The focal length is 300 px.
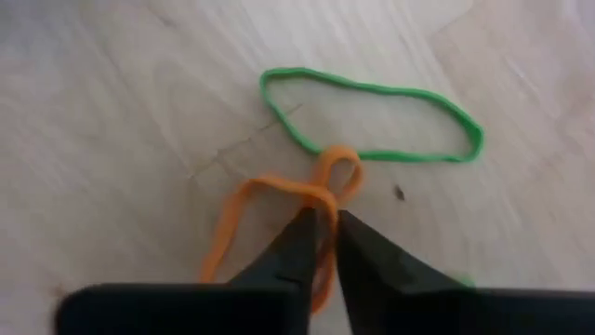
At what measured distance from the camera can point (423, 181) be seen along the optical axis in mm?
107

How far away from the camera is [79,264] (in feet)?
0.356

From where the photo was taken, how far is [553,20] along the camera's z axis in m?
0.100

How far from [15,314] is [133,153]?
0.076 m

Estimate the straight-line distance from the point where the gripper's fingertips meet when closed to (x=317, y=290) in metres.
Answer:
0.027

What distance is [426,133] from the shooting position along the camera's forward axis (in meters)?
0.104

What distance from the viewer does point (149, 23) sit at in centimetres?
9.6

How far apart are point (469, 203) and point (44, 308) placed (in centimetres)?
16.1

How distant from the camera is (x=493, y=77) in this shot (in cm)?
10.2

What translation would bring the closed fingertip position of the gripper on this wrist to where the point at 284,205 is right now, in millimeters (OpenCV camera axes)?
(-16, -6, -3)

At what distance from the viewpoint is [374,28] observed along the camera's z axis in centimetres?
9.9

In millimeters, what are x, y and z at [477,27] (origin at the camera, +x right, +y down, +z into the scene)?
(59, -47, 100)

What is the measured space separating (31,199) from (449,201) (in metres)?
0.148

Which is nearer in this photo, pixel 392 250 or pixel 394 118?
pixel 392 250

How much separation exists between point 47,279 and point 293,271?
104 millimetres

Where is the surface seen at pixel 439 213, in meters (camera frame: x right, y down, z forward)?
(0.051, 0.016, 0.109)

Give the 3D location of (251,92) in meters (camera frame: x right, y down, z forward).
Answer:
(-0.016, -0.026, 0.101)

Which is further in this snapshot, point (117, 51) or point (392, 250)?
point (117, 51)

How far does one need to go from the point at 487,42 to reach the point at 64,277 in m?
0.171

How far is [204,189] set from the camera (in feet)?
0.346

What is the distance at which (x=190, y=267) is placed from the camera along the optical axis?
0.110 metres

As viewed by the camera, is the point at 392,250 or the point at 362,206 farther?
the point at 362,206

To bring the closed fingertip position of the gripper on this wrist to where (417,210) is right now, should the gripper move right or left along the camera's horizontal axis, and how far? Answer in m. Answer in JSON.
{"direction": "right", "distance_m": 0.032}

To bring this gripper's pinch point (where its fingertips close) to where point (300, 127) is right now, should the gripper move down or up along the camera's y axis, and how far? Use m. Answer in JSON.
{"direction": "up", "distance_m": 0.033}

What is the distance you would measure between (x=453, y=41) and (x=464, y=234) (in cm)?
6.8
